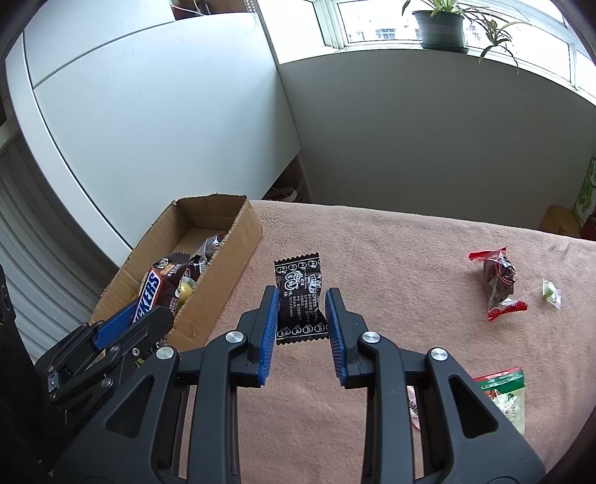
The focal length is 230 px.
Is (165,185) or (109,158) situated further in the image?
(165,185)

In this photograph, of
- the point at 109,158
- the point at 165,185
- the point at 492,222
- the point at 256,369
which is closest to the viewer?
the point at 256,369

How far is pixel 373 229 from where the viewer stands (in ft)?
0.903

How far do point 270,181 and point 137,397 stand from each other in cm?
64.7

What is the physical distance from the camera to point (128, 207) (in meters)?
0.300

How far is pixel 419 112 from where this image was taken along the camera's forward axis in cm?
51.2

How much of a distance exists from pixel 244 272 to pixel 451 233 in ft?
0.866

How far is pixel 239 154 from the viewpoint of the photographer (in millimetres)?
526

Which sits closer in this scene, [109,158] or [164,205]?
[109,158]

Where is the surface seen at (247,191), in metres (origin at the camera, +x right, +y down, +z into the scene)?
(-0.133, -0.114, 0.578)

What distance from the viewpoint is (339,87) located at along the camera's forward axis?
0.562m

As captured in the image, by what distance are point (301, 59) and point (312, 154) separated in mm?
345

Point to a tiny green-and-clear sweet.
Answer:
(550,292)

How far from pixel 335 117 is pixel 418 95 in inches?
10.62

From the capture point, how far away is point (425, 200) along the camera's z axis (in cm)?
71.6

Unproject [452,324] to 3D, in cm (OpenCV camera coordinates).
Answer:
(14.4, 8.4, 16.8)

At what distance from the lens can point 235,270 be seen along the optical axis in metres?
0.264

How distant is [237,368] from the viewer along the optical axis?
65mm

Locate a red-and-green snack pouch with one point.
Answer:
(507,395)
